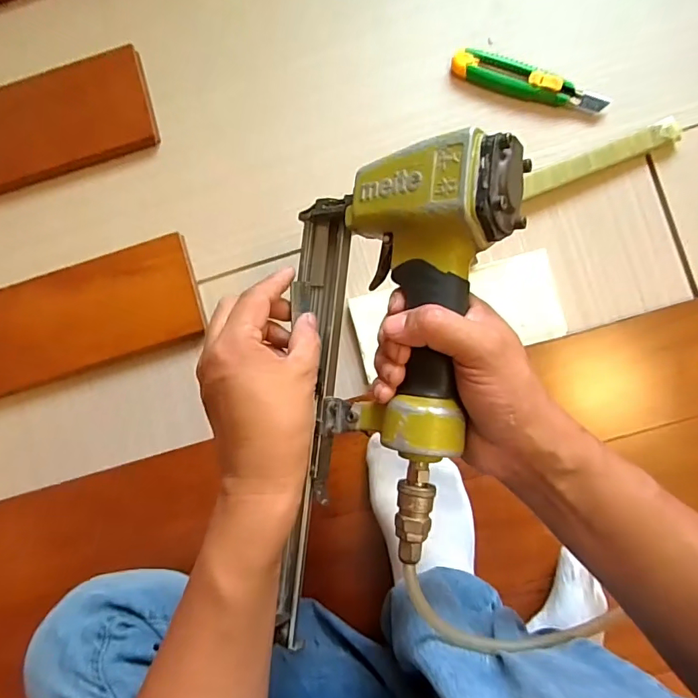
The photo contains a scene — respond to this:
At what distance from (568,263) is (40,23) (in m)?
0.703

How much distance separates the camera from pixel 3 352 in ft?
1.830

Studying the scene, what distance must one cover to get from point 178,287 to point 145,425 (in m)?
0.170

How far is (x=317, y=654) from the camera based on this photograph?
0.443m

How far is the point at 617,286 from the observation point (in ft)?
1.732

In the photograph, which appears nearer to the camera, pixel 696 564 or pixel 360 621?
pixel 696 564

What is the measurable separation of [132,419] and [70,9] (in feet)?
1.670

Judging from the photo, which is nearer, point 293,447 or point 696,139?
point 293,447

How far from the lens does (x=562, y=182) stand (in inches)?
20.45

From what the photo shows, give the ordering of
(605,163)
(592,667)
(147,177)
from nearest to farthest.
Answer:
1. (592,667)
2. (605,163)
3. (147,177)

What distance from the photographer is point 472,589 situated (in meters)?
0.419

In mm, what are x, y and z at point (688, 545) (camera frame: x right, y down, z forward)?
(179, 104, 248)

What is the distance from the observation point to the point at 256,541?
0.268m

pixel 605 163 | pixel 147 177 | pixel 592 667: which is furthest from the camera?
pixel 147 177

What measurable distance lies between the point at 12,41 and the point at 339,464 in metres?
0.655

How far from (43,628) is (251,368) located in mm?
341

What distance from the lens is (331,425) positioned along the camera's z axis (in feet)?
1.123

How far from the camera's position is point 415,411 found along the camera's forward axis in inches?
10.82

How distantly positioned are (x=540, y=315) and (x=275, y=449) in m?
0.366

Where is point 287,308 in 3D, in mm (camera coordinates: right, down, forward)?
(-45, -30, 346)

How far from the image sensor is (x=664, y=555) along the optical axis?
0.248 m

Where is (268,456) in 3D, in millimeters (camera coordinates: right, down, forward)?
(-48, 63, 278)

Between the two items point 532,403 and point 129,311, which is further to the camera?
point 129,311
